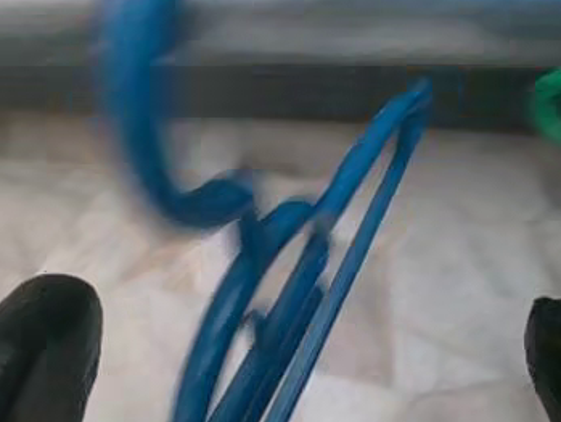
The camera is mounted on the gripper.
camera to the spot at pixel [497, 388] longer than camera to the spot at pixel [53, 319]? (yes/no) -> yes
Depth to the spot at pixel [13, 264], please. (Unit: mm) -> 1102 mm
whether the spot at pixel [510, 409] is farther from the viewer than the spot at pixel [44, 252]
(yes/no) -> no
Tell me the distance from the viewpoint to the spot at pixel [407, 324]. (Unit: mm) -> 1035 mm
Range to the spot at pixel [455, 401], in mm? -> 951 mm
